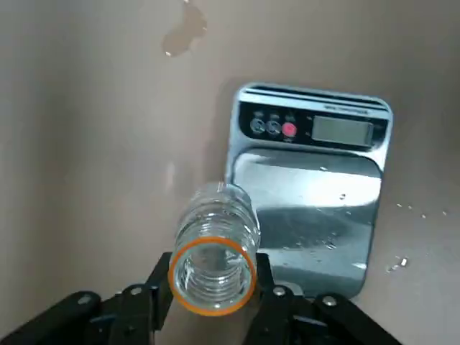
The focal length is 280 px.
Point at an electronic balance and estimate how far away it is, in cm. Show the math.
Location: (309, 149)
Opposite edges: (228, 182), (378, 201)
Apparent span = √((378 − 228)² + (201 − 182)²) = 151 px
Physical span ≈ 14.7 cm
Distance from the camera = focal length × physical span ÷ apparent span = 280 × 14.7 ÷ 151 = 27.3 cm
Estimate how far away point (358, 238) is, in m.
0.275
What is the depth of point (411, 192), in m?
0.290
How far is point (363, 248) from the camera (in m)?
0.276
